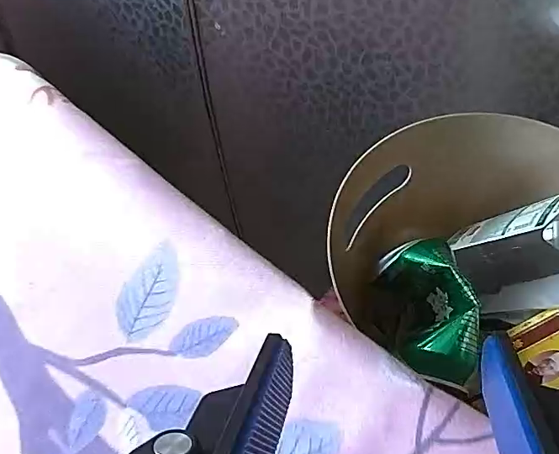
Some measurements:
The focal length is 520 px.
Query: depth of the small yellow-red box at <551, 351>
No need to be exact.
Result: 0.28 m
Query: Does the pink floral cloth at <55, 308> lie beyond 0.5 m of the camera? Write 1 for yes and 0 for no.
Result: 0
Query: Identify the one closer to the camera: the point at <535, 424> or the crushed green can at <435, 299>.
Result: the point at <535, 424>
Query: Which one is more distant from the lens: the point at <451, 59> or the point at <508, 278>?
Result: the point at <451, 59>
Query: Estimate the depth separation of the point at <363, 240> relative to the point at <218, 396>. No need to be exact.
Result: 0.23 m
